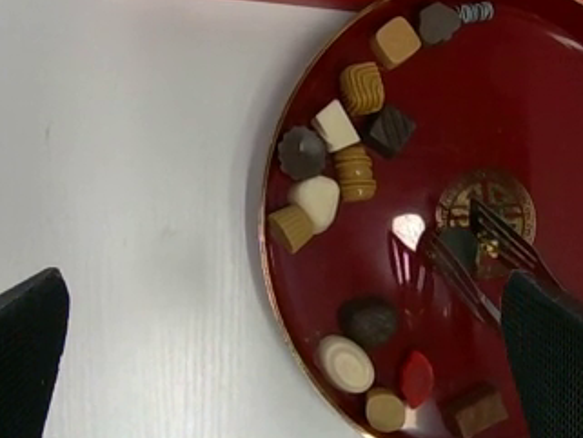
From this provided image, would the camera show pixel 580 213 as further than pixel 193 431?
Yes

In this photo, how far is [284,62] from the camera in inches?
16.64

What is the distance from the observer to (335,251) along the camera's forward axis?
424 mm

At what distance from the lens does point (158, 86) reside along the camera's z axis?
0.405 meters

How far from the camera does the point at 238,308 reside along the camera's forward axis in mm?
413

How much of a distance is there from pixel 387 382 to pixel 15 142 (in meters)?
0.252

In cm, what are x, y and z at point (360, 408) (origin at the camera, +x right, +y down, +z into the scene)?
(4.0, 11.0, 41.6)

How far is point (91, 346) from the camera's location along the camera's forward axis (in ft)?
1.287

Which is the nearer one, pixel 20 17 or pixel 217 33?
pixel 20 17

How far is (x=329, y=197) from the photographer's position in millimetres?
408

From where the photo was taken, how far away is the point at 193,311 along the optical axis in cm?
40.6

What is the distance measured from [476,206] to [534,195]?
0.043 meters

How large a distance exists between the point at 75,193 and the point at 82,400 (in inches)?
4.45

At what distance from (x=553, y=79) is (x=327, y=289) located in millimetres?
205

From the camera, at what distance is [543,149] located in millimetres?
461

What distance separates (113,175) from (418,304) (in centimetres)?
19.6

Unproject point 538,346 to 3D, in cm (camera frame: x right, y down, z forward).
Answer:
(4.5, 2.3, 13.1)

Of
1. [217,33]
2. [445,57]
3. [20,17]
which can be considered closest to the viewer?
[20,17]

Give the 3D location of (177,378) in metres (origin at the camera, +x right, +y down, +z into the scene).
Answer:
(-0.064, 0.090, 0.403)

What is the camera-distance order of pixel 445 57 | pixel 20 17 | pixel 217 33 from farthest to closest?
pixel 445 57 > pixel 217 33 > pixel 20 17

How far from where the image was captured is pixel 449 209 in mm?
443

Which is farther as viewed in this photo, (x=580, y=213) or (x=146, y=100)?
(x=580, y=213)

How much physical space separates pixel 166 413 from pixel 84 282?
0.086 meters
